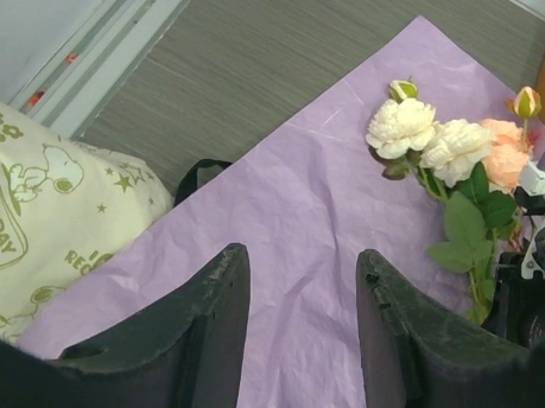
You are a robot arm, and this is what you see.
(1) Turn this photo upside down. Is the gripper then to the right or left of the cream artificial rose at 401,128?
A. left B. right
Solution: B
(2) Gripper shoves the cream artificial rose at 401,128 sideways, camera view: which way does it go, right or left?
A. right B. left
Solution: A
